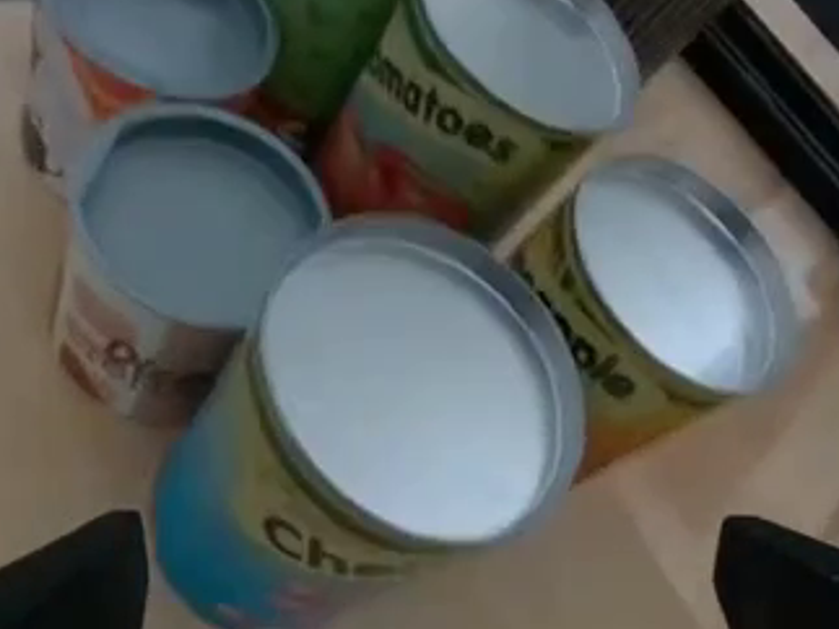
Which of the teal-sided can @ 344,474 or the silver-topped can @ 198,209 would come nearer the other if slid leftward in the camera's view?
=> The teal-sided can.
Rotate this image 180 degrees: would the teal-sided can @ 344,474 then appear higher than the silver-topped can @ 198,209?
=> Yes.
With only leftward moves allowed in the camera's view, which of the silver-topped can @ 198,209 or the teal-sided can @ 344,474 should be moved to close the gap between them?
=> The teal-sided can.
